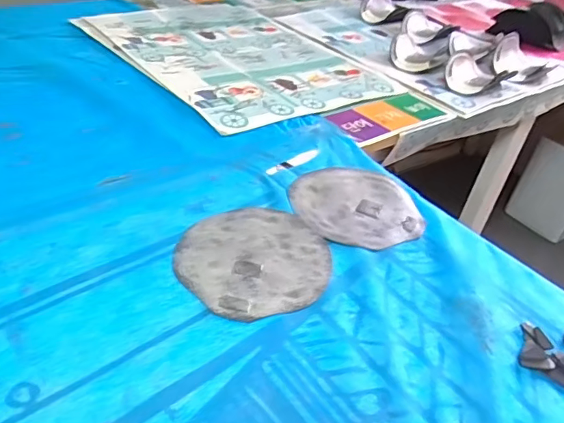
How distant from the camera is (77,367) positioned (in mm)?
369

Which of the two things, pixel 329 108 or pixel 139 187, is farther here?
pixel 329 108

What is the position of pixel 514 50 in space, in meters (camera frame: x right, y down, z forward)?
(0.522, -0.362, 1.112)

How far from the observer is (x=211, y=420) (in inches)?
13.62

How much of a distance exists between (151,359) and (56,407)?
0.073m

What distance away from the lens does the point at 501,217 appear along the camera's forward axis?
2.180 meters

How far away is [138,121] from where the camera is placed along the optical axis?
2.257 ft

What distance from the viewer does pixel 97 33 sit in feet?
3.123

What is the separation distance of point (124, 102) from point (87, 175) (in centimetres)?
19.4

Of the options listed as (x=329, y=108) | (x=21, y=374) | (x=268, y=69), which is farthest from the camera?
(x=268, y=69)

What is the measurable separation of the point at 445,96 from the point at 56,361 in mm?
805

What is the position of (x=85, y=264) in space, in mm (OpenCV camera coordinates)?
(-188, 50, 461)

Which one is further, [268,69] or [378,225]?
[268,69]

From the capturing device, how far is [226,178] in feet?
1.969

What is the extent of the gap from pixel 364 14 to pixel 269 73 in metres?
0.548

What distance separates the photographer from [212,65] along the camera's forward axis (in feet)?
2.942

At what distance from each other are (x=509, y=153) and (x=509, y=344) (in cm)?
87.7

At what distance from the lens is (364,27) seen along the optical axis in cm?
125.8

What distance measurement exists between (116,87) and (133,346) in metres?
0.509

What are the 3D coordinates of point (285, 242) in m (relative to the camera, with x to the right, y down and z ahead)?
(0.004, 0.032, 0.510)

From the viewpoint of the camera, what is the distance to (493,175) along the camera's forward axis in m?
1.242

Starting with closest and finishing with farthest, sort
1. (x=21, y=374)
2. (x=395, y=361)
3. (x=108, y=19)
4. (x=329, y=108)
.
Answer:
(x=21, y=374)
(x=395, y=361)
(x=329, y=108)
(x=108, y=19)
